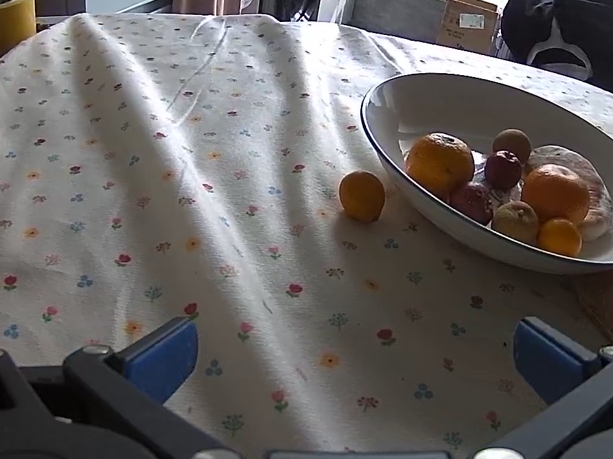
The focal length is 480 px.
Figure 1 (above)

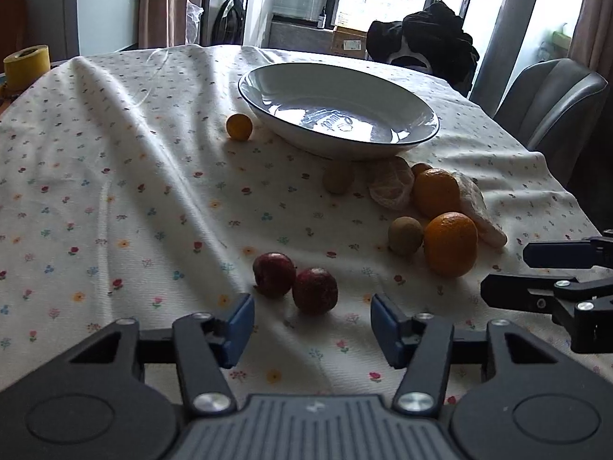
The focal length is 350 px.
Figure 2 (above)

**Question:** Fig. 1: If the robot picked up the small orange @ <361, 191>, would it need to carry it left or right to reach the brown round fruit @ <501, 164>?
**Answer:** Right.

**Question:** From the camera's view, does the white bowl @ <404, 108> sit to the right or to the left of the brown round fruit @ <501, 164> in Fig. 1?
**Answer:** Left.

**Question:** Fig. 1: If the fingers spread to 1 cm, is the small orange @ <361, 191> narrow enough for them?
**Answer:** No.

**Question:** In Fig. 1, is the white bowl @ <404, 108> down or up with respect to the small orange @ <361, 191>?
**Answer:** Up.

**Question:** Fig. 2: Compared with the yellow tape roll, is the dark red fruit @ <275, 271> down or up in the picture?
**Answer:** Down.

